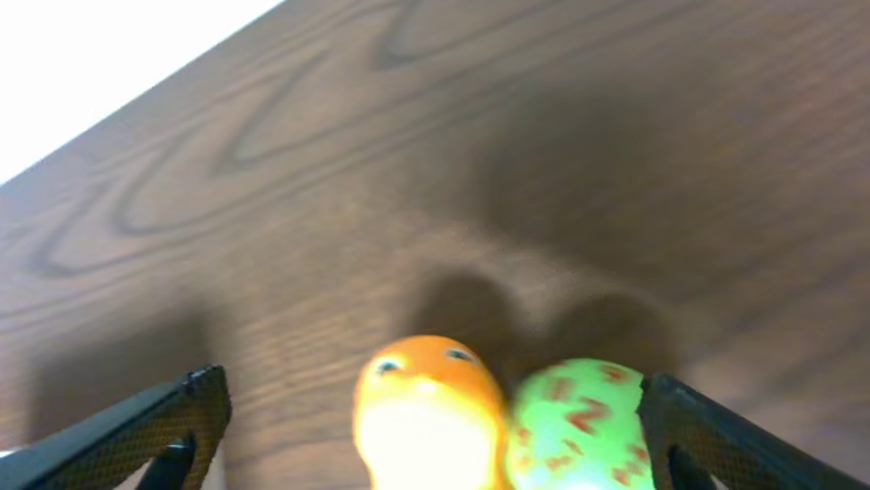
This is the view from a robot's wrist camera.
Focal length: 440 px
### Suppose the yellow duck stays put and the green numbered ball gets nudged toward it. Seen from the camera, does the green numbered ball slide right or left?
Left.

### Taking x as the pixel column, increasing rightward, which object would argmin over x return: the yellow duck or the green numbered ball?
The yellow duck.

